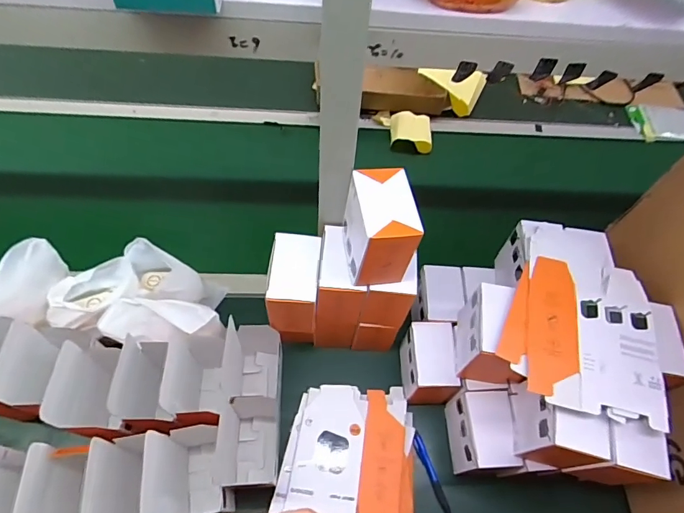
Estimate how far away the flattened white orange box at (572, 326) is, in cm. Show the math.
Edge pixels: (580, 229), (580, 412)
True size ≈ 23.4 cm
Apparent size = 412 - 229 = 183 px
Focal length ≈ 430 px
Distance from the camera = focal length · true size / apparent size = 430 · 23.4 / 183 = 55.0 cm
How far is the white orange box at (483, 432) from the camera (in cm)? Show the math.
Edge pixels: (478, 391), (487, 469)
True size ≈ 11.5 cm
Apparent size = √((487 - 478)² + (469 - 391)²) = 79 px
Distance from the camera = focal length · true size / apparent size = 430 · 11.5 / 79 = 62.6 cm
